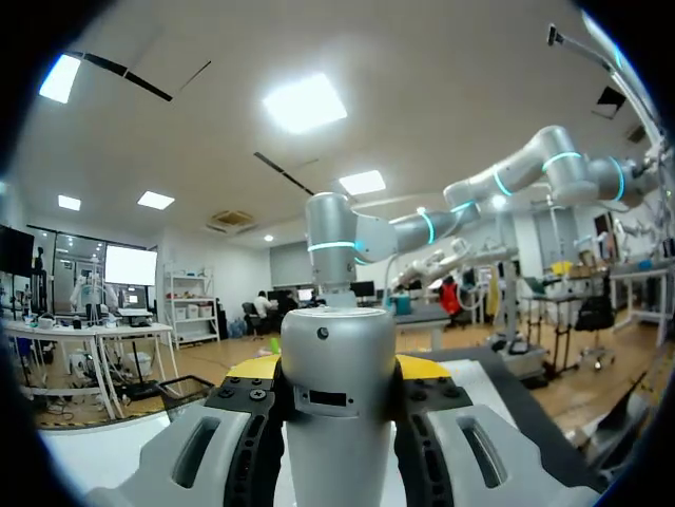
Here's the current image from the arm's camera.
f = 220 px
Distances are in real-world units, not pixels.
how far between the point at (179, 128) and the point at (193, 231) approximately 352.5 cm
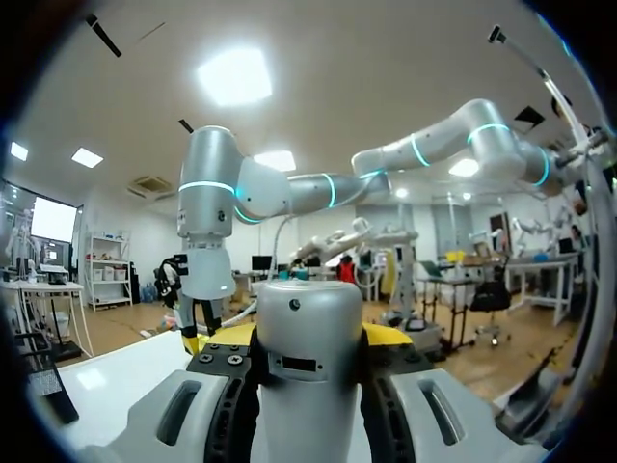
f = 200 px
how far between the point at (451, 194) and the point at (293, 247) approximately 442.8 cm
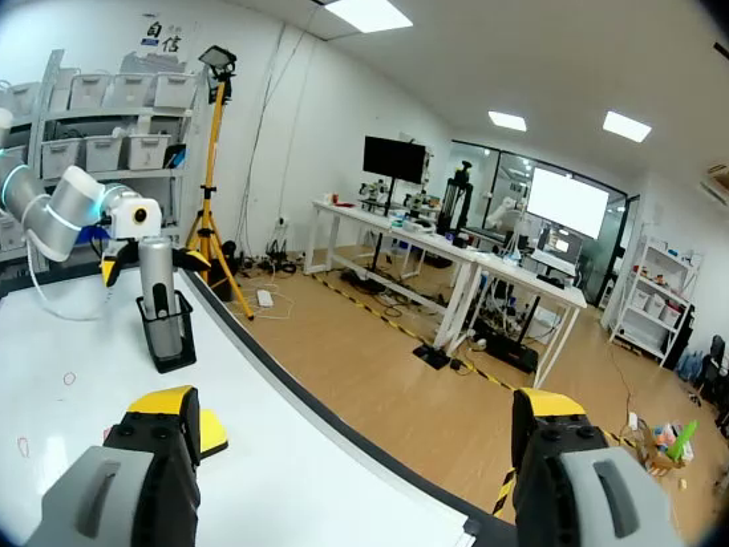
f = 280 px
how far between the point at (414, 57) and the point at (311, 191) approximately 209.0 cm
